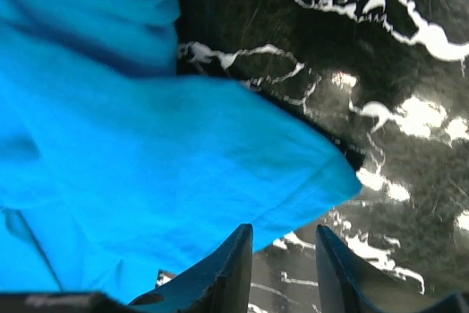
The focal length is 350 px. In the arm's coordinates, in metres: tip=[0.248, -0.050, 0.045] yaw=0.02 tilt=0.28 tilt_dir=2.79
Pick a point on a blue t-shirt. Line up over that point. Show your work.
Blue t-shirt: pixel (133, 163)
Where the gripper would land: (300, 182)
Offset right in the picture ≈ -0.073 m
Offset up in the picture ≈ 0.016 m
Picture right, in the arm's axes = (cos(yaw), sin(yaw)) = (cos(0.02), sin(0.02)) = (1.000, 0.020)
Picture up, in the arm's axes = (-sin(yaw), cos(yaw)) = (-0.020, 1.000)
Move = offset right * picture right + offset up * picture up = -0.073 * (1.000, 0.020) + 0.016 * (-0.020, 1.000) = (-0.073, 0.015) m
Goal = tip + move = (0.248, -0.050) + (-0.073, 0.015) = (0.175, -0.035) m
Length of the move = sqrt((-0.073)^2 + 0.015^2) = 0.075 m
Lined up before moving (within 0.02 m)? 0.075 >= 0.02, so no
